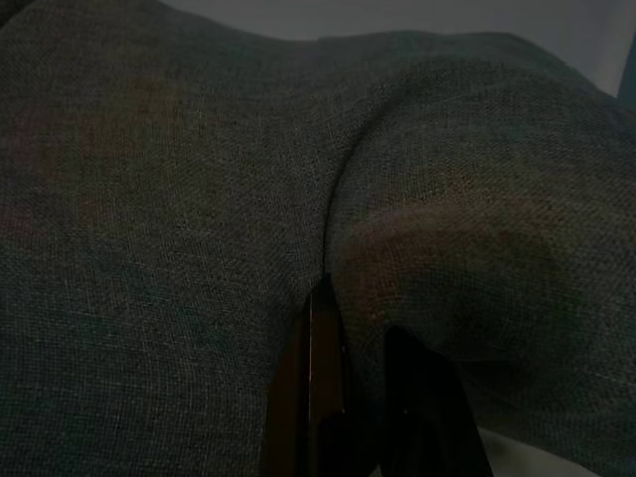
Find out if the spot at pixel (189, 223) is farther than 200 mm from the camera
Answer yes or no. No.
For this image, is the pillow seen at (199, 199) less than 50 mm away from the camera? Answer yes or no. No.
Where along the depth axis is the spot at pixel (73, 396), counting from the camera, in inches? 3.3 in.
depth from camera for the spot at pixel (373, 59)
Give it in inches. 4.6 in.
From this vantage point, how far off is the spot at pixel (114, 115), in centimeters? 11.4 cm.
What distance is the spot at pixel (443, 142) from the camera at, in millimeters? 89 mm.
